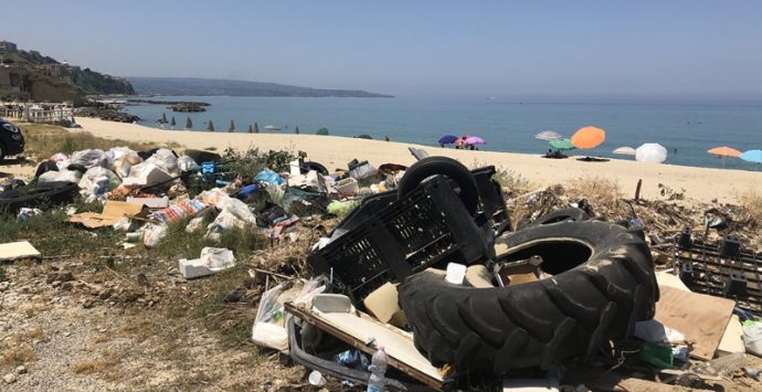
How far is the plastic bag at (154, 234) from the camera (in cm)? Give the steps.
Edge pixels: (143, 233), (167, 233)
Physical size ≈ 29.5 cm
Size in the image = 167 − 143 = 24 px
Focal length ≈ 550 px
Depth = focal length × physical size ÷ size in the image = 550 × 29.5 ÷ 24 = 676.0 cm
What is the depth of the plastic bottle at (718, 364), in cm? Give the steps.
Edge pixels: (697, 372), (748, 360)
Physical size ≈ 30.4 cm
Size in the image = √((748 − 697)² + (372 − 360)²) = 52 px
Depth = focal length × physical size ÷ size in the image = 550 × 30.4 ÷ 52 = 321.5 cm
